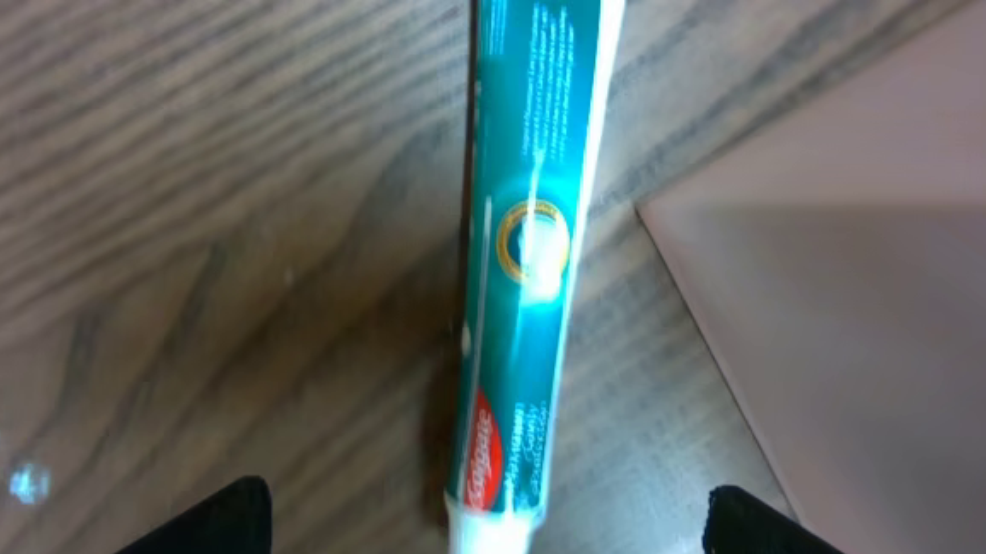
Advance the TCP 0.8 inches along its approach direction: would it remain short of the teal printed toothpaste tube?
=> Yes.
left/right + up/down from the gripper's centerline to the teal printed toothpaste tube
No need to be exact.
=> Right by 0 inches, up by 3 inches.
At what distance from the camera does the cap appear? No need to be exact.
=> 5 inches.
